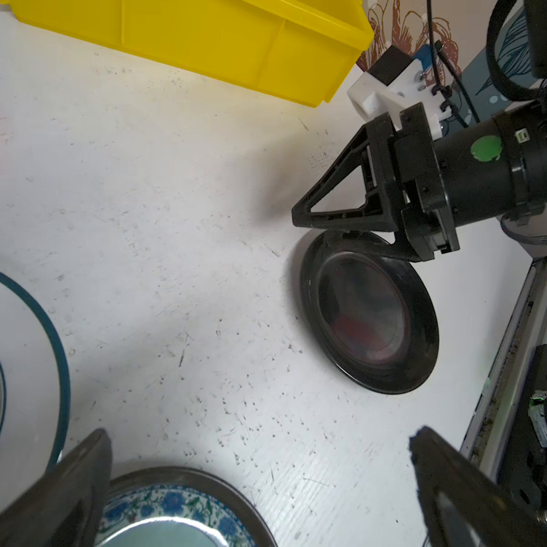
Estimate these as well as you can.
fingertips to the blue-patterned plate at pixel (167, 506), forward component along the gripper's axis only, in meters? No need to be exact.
0.04

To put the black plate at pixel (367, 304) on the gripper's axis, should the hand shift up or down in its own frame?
down

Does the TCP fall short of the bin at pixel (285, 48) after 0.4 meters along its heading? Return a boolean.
false

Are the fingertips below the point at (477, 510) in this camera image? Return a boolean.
false

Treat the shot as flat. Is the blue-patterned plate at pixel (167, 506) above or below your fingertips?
below

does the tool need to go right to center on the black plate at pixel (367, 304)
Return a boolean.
true

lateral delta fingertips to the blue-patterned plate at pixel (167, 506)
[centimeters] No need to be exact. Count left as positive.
5

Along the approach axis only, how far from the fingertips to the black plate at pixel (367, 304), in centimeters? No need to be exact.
19

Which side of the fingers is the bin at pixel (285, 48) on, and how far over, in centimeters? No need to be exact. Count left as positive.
-3

